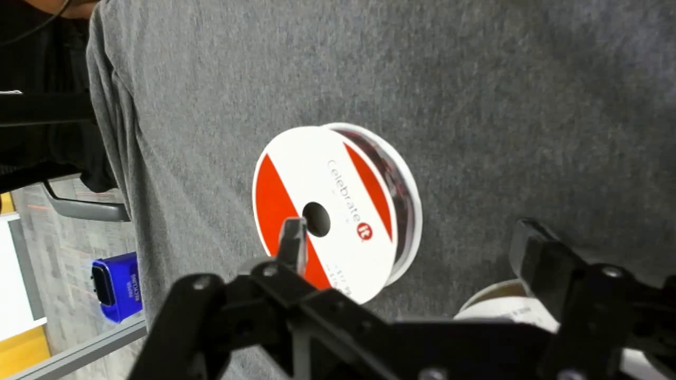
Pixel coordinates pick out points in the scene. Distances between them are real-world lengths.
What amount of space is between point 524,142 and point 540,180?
0.017 metres

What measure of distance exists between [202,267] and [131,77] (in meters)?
0.182

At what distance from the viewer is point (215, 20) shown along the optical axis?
263 mm

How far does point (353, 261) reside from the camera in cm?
19.1

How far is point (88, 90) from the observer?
1.164 ft

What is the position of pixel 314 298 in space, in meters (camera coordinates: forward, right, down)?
(0.094, -0.006, 0.026)

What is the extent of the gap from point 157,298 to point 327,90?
0.302 metres

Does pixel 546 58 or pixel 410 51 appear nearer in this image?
pixel 546 58

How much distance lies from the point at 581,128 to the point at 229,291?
140mm

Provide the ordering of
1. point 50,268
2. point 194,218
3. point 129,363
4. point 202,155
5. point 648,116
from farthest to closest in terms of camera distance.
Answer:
1. point 50,268
2. point 129,363
3. point 194,218
4. point 202,155
5. point 648,116

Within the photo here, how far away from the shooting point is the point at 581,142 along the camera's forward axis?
14.9cm

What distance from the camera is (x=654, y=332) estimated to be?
0.367 ft

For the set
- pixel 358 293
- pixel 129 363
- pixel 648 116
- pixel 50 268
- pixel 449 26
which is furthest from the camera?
pixel 50 268

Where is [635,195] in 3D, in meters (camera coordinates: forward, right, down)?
(0.142, 0.109, 0.001)

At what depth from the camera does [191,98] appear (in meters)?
0.297

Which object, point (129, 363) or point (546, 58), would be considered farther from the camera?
point (129, 363)

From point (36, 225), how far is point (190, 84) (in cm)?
367.8

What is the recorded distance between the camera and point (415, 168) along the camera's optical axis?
0.194m

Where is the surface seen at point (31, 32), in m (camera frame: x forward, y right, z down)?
(0.615, -0.485, -0.253)

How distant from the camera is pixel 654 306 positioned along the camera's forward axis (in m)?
0.110

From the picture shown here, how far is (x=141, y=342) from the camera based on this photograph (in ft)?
7.570

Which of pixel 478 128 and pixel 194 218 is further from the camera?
pixel 194 218

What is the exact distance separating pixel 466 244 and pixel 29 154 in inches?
34.93
